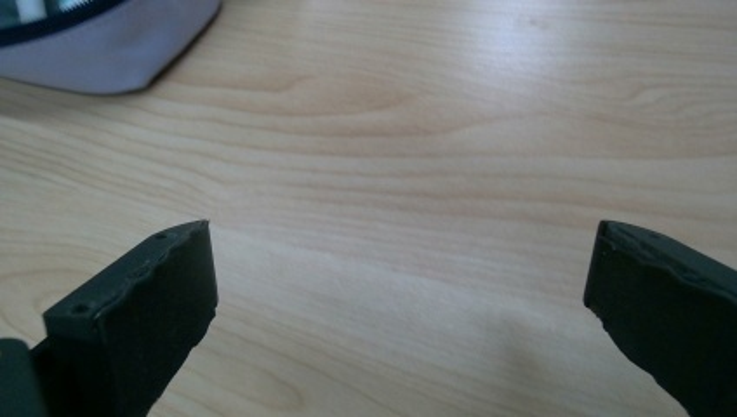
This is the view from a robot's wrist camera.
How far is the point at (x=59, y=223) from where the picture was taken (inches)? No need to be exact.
Along the camera's viewing axis, the point at (x=59, y=223) is 6 inches out.
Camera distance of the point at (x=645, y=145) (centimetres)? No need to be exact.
The distance between the lens and the point at (x=645, y=145) is 15 centimetres.
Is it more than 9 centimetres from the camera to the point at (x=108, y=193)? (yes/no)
Yes
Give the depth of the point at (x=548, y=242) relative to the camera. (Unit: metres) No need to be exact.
The distance from the camera to the point at (x=548, y=242) is 0.13 metres.
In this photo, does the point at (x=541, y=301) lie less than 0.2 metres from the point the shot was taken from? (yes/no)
Yes
